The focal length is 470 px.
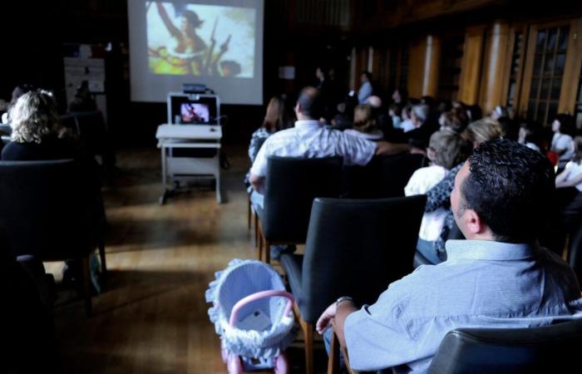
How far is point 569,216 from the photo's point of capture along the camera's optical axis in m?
3.51

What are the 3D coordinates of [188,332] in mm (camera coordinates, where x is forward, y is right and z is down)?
(2529, -550, 777)

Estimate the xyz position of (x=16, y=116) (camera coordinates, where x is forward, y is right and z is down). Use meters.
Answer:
(2.59, -1.50, -0.38)

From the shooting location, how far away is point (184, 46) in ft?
26.3

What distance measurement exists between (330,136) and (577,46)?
11.8 feet

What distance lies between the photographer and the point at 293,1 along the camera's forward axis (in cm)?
973

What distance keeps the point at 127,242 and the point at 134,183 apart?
6.50 ft

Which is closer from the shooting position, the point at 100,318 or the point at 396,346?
the point at 396,346

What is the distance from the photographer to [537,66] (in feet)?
18.5

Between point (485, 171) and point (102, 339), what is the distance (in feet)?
7.08

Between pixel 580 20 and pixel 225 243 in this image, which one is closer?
pixel 225 243

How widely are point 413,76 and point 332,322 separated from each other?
25.3ft

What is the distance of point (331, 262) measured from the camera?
1850 mm

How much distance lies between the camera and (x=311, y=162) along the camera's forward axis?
8.57 ft

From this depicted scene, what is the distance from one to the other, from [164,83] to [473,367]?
7.90 metres

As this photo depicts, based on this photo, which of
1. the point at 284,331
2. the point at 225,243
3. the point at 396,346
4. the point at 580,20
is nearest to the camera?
the point at 396,346

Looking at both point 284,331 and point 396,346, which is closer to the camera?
point 396,346

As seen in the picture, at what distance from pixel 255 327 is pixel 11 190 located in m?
1.35

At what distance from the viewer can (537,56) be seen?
5.64 meters

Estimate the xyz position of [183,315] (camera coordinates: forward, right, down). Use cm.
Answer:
(269, -61, 73)

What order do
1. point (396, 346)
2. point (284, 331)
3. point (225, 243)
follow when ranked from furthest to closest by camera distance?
point (225, 243), point (284, 331), point (396, 346)

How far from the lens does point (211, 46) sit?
8.06m

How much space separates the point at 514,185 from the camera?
0.93 m
